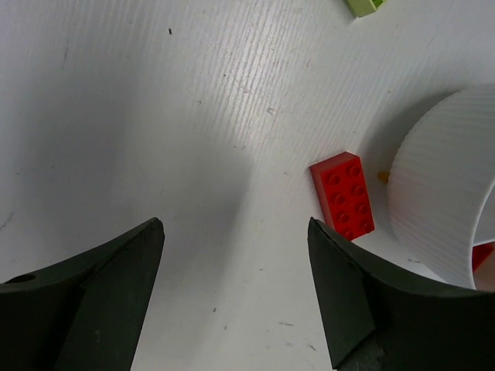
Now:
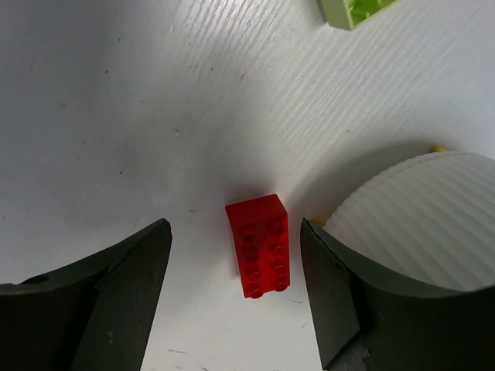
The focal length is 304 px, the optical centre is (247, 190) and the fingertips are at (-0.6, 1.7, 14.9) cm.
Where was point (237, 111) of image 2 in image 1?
[308, 88]
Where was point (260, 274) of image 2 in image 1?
[348, 215]
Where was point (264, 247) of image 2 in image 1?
[347, 190]
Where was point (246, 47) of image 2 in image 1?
[307, 44]
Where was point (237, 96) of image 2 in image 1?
[306, 77]
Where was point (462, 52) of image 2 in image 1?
[460, 17]
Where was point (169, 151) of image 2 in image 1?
[266, 126]
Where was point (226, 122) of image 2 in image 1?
[302, 97]
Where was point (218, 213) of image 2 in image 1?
[305, 172]
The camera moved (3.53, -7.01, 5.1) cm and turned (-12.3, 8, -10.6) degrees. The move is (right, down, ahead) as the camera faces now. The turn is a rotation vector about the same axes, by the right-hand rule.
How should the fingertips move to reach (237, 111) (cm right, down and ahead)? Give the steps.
Same point in image 1: (308, 88)
Lens distortion: small
Corrected for the turn = (308, 88) rotated by (12.3, -8, 10.6) degrees = (294, 23)
Shift in y = 23 - 111 = -88 px
Pixels from centre = 23 - 190 = -167 px
Depth = (focal length * move down - pixels from centre * move ahead) / shift = (304 * (-7.01) - (-167) * 5.1) / (-88) = (-2131.04 - (-851.7)) / (-88) = -1279.34 / (-88) = 14.5 cm
Right of the camera = (x - centre x) * depth / focal length = (237 - 247) * 14.5 / 304 = -0.5 cm
Down from the camera = (y - centre y) * depth / focal length = (111 - 190) * 14.5 / 304 = -3.8 cm
From the fingertips = (right, down, depth) - fingertips = (-0.5, -3.8, 14.5) - (-0.6, 1.7, 14.9) = (0.1, -5.5, -0.4) cm
Between the fingers? no
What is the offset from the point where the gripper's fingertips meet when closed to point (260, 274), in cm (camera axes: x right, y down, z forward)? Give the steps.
Same point in image 1: (348, 215)
Lens distortion: small
Corrected for the turn = (348, 215) rotated by (12.3, -8, 10.6) degrees = (303, 164)
Shift in y = 164 - 274 = -110 px
Pixels from centre = 164 - 190 = -26 px
Depth = (focal length * move down - pixels from centre * move ahead) / shift = (304 * (-7.01) - (-26) * 5.1) / (-110) = (-2131.04 - (-132.6)) / (-110) = -1998.44 / (-110) = 18.2 cm
Right of the camera = (x - centre x) * depth / focal length = (260 - 247) * 18.2 / 304 = 0.8 cm
Down from the camera = (y - centre y) * depth / focal length = (274 - 190) * 18.2 / 304 = 5.0 cm
From the fingertips = (right, down, depth) - fingertips = (0.8, 5.0, 18.2) - (-0.6, 1.7, 14.9) = (1.4, 3.3, 3.3) cm
Between the fingers? no
